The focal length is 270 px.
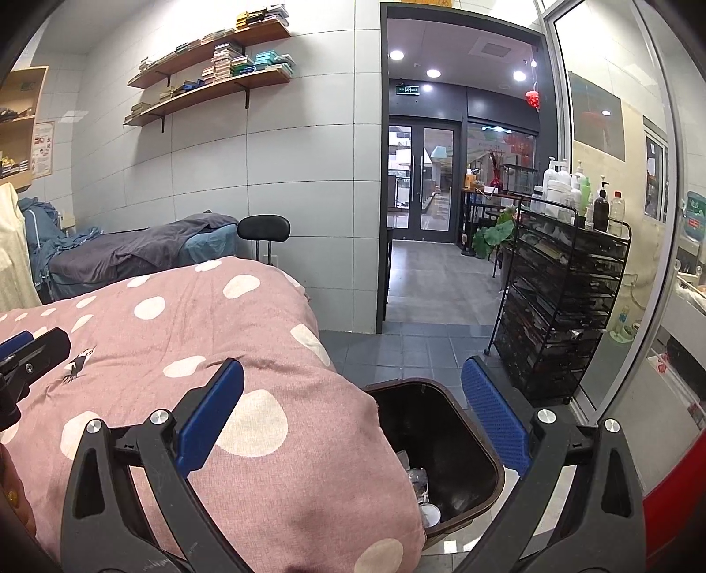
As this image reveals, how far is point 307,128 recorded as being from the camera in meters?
1.209

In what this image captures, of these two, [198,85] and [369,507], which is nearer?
[369,507]

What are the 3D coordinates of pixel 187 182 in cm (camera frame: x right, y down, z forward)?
(-104.6, -64.5, 137.7)

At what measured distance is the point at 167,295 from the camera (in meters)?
0.440

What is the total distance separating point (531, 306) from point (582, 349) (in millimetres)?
314

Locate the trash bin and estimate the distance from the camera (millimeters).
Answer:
[480,449], 337 millimeters

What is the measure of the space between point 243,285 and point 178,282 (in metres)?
0.180

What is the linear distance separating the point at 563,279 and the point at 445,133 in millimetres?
3926

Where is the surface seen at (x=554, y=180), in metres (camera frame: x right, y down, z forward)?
(0.824, -0.431, 0.831)

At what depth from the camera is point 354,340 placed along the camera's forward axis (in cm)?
155.0

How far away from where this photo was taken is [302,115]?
3.883ft

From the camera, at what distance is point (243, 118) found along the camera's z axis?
1.207 meters

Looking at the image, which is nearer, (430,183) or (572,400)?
(572,400)

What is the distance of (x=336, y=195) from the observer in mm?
1330

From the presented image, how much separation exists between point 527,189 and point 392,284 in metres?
3.232

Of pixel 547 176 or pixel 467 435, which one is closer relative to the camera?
pixel 467 435

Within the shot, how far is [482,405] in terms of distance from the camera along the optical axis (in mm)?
91

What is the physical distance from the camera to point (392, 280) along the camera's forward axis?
2.804m
